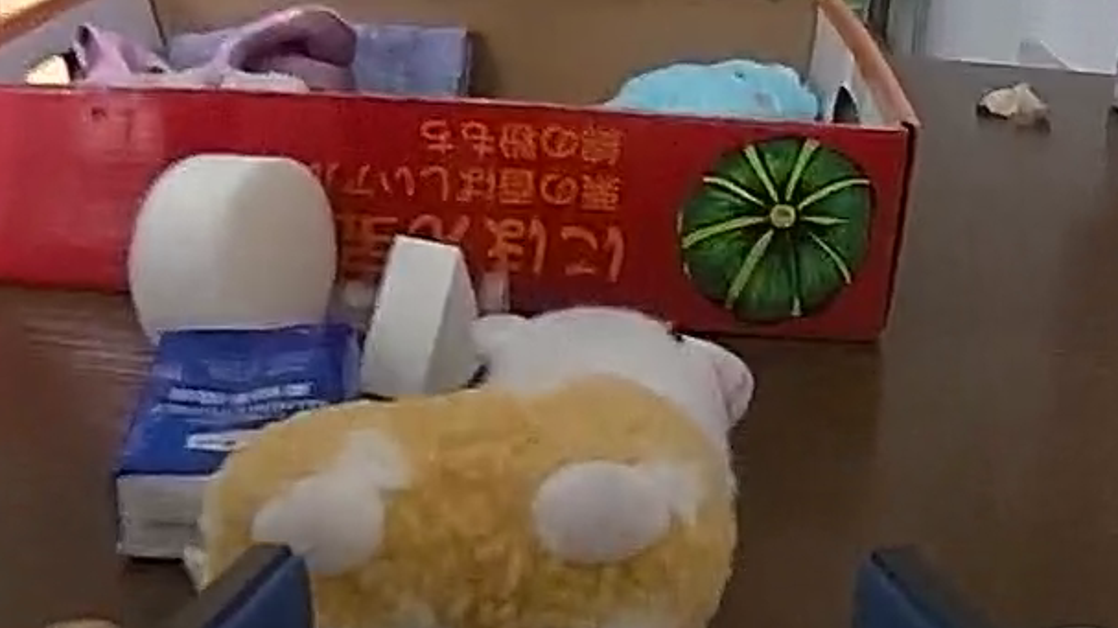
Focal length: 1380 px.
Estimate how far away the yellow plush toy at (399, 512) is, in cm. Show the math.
Physical size ≈ 10.0 cm
Edges: (202, 515), (733, 508)
Size in pixels = √((733 - 202)² + (515 - 508)²) = 531 px
Distance = focal length × physical size / size in pixels = 1380 × 10.0 / 531 = 26.0 cm
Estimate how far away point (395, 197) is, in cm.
41.4
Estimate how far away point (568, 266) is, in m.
0.422
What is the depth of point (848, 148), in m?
0.403
